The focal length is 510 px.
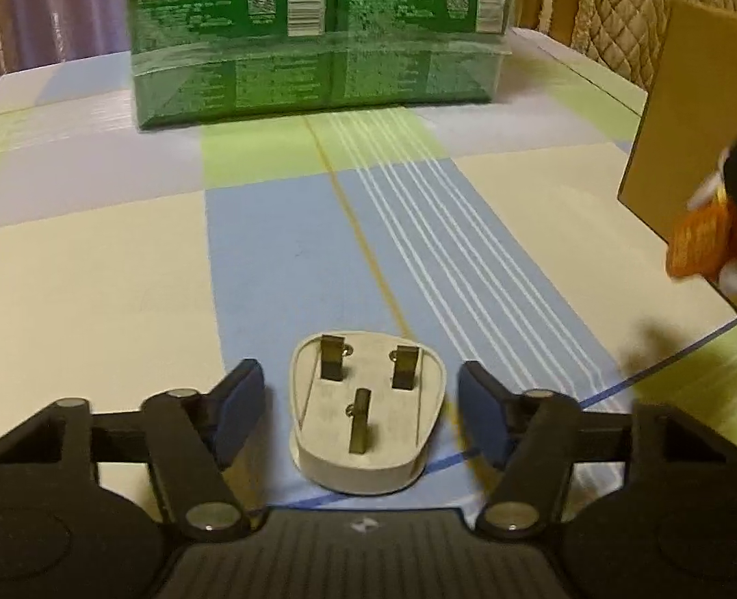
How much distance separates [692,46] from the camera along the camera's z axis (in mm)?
195

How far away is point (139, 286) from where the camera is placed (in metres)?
0.20

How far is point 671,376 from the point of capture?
0.19m

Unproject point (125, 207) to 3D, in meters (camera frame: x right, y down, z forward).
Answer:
(-0.126, -0.046, 0.241)

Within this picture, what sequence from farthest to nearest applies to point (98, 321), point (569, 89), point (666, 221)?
point (569, 89) > point (666, 221) > point (98, 321)

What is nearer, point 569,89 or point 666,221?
point 666,221

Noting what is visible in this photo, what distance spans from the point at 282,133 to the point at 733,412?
0.955 ft

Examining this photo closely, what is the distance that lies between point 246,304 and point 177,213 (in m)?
0.07

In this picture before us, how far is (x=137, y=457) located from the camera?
9.3cm

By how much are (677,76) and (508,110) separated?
0.16 m

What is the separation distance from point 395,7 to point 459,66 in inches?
2.68

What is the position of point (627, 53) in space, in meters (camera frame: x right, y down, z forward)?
(0.343, -0.313, 0.550)

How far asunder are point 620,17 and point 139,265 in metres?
0.62

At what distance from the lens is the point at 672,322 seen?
0.690 feet

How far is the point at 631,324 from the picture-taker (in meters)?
0.21

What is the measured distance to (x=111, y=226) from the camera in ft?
0.75

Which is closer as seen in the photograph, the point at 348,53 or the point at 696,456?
the point at 696,456

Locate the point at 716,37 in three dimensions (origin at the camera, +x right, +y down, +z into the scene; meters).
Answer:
(0.169, -0.120, 0.179)

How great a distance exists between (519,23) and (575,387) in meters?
0.55

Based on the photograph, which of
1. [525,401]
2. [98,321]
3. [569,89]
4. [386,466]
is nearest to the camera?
[525,401]

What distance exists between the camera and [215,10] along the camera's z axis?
0.844ft

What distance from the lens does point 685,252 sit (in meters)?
0.12

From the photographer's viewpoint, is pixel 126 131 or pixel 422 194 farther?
pixel 126 131
